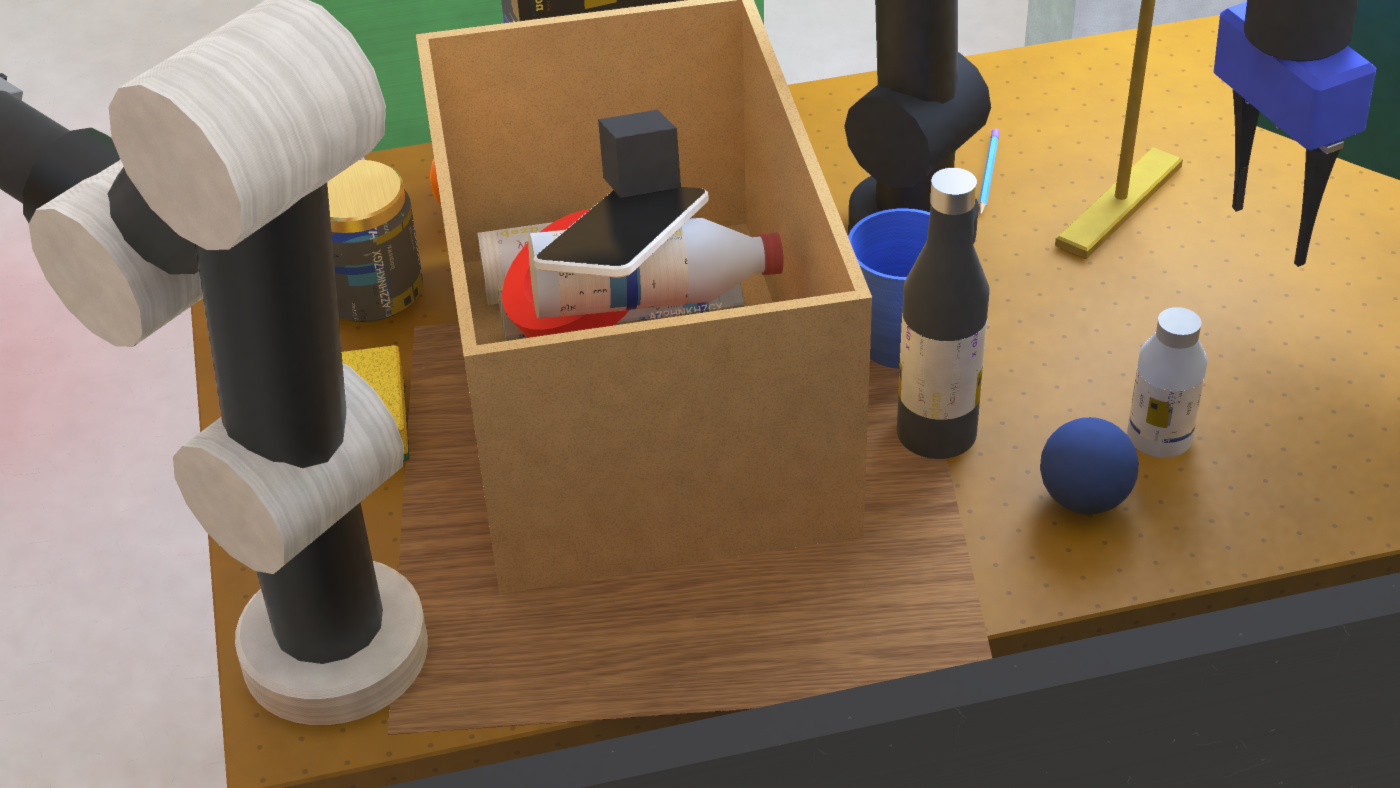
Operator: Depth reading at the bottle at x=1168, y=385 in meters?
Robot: 1.40
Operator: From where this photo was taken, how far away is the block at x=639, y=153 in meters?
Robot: 1.41
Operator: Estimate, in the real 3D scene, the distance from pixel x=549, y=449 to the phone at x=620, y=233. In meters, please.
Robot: 0.17
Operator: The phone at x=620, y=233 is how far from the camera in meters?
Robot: 1.36
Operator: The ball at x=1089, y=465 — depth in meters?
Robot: 1.36
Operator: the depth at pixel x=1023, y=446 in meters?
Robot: 1.46
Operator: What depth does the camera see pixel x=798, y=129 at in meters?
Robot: 1.39
